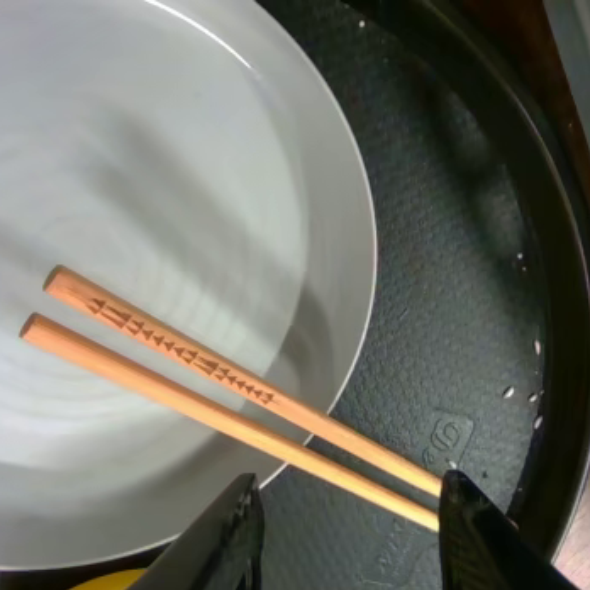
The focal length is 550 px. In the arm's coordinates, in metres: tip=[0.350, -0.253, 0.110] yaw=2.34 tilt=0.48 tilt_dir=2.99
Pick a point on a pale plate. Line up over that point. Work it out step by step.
Pale plate: pixel (107, 136)
Where the gripper would land: (249, 372)
Error right in the picture ≈ -0.037 m
Error up in the picture ≈ 0.071 m
Picture right, in the arm's axes = (cos(yaw), sin(yaw)) = (cos(2.34), sin(2.34)) = (-0.696, 0.718)
Picture up, in the arm's axes = (-sin(yaw), cos(yaw)) = (-0.718, -0.696)
Move = error right × picture right + error up × picture up = -0.037 × (-0.696, 0.718) + 0.071 × (-0.718, -0.696) = (-0.025, -0.076) m
Goal = tip + move = (0.350, -0.253) + (-0.025, -0.076) = (0.325, -0.329) m
Distance to move = √((-0.025)² + (-0.076)²) = 0.080 m
Lined up to begin with (within 0.02 m)? 0.080 ≥ 0.02, so no
